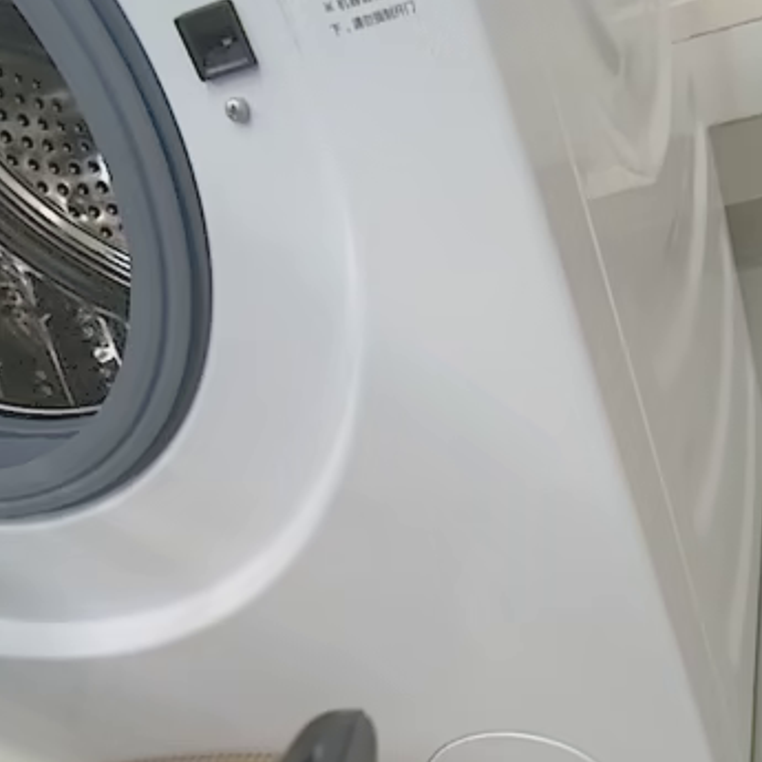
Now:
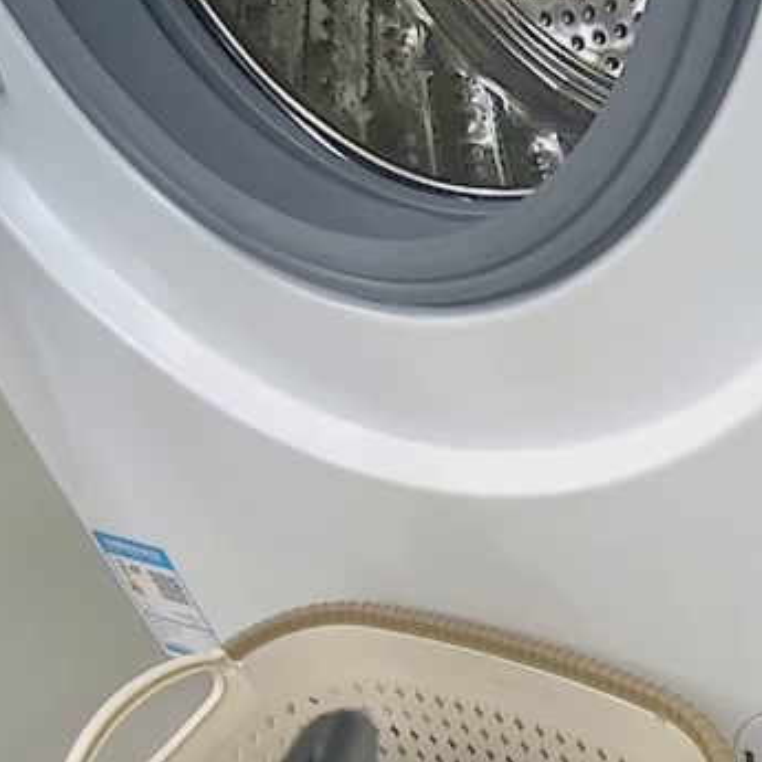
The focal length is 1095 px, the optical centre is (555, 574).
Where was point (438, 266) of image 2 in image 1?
[55, 475]
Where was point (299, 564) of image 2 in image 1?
[25, 756]
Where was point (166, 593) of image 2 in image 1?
out of view
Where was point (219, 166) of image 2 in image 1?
out of view
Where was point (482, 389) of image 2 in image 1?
[124, 563]
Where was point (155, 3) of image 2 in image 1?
out of view
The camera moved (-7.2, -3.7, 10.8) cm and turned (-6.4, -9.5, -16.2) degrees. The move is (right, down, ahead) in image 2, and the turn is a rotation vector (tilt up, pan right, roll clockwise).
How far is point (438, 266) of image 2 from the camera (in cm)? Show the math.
Match in image 1: (55, 475)
Lens distortion: small
With the camera's turn undone = (55, 475) rotated by (6.4, 9.5, 16.2) degrees = (312, 253)
Disparity in x = 312 - 438 = -126 px
Pixels from centre = 312 - 555 = -243 px
Depth = (focal length × move right - pixels from centre × move ahead) / disparity = (1095 × (-7.2) - (-243) × 10.8) / (-126) = (-7884 - (-2624.4)) / (-126) = -5259.6 / (-126) = 41.7 cm
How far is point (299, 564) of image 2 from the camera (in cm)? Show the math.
Match in image 1: (25, 756)
Lens distortion: small
With the camera's turn undone = (25, 756) rotated by (6.4, 9.5, 16.2) degrees = (224, 506)
Disparity in x = 224 - 299 = -75 px
Pixels from centre = 224 - 555 = -331 px
Depth = (focal length × move right - pixels from centre × move ahead) / disparity = (1095 × (-7.2) - (-331) × 10.8) / (-75) = (-7884 - (-3574.8)) / (-75) = -4309.2 / (-75) = 57.5 cm
